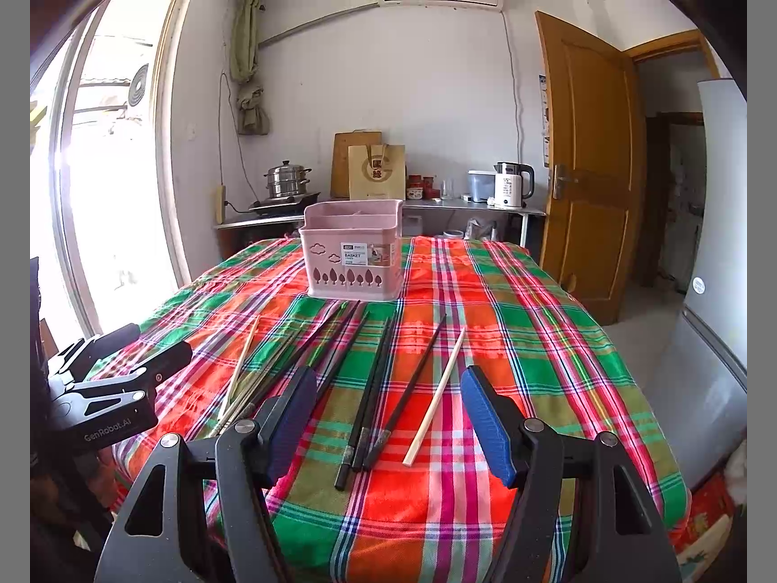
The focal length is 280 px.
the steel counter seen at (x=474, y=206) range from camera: 1.28 m.
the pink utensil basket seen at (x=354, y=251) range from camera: 0.39 m.
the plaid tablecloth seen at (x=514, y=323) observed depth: 0.34 m.
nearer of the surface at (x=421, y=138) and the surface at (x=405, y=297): The surface at (x=405, y=297).
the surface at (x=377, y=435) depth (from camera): 0.20 m.
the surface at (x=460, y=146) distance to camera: 1.51 m.
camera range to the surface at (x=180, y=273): 1.25 m.
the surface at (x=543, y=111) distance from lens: 1.29 m.
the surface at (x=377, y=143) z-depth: 1.52 m.
